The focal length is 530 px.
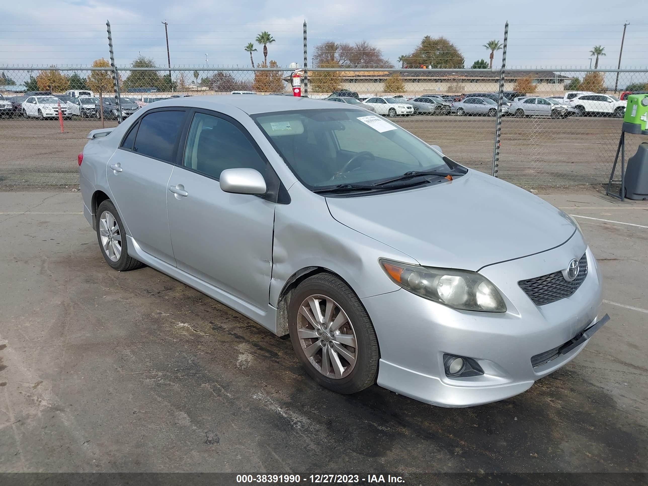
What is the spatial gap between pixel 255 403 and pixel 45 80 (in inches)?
649

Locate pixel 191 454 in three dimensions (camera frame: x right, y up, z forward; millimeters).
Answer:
(-660, -1053, 2648)

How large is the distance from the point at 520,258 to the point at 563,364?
0.66 metres

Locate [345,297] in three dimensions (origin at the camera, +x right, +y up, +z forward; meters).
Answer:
(0.11, -0.30, 2.86)

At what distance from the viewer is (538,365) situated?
2.76 m

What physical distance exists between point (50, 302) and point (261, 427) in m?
2.61

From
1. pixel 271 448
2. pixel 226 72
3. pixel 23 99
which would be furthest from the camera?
pixel 23 99

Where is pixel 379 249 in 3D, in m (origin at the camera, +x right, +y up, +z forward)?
(0.29, -0.03, 2.77)

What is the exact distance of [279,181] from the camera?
3.33 meters

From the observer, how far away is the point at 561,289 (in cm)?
289

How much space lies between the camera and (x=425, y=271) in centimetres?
265

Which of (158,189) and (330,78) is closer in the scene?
(158,189)

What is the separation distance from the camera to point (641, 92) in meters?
10.9

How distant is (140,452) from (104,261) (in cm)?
336

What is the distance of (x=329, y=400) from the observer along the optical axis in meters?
3.13

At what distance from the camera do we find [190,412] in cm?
299

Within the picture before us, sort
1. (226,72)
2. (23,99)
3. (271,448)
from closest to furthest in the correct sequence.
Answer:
(271,448) → (226,72) → (23,99)

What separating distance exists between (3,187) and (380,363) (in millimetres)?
9342

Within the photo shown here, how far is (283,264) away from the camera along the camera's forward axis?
10.7ft

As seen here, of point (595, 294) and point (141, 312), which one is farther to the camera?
point (141, 312)

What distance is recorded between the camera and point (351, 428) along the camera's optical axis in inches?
113

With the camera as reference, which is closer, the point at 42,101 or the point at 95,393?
the point at 95,393

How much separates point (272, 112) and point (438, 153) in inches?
57.3
